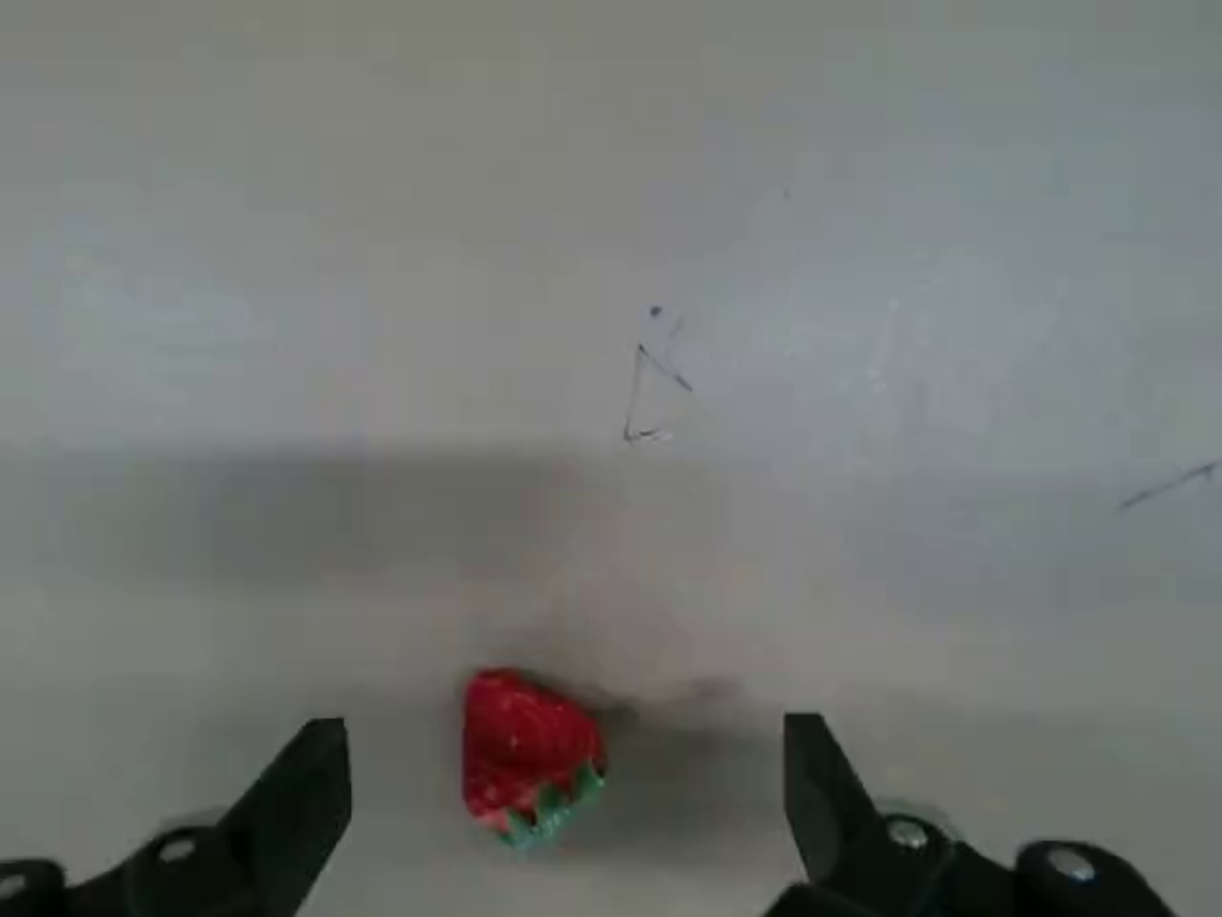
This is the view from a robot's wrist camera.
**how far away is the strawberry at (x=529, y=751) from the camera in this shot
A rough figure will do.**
16 cm

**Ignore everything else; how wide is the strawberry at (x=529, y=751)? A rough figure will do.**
3 cm

